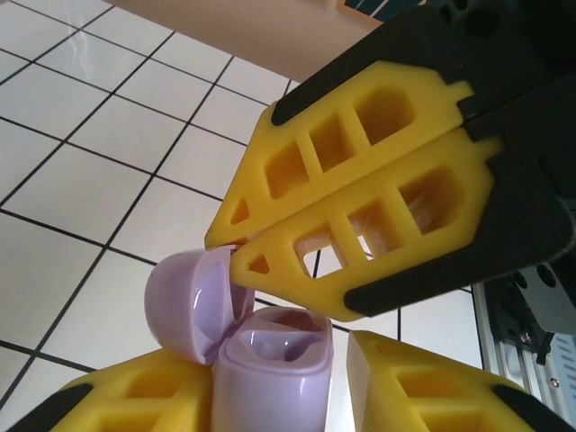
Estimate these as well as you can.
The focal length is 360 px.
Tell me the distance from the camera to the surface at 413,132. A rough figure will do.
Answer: around 7 centimeters
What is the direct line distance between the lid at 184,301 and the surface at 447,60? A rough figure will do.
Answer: around 6 centimeters
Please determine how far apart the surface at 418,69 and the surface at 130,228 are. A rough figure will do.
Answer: around 33 centimeters
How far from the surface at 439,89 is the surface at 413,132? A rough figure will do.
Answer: around 1 centimeter
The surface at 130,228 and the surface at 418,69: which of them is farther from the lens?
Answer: the surface at 130,228
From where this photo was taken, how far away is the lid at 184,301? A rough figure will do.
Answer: around 6 centimeters
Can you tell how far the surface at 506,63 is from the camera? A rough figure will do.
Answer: around 6 centimeters
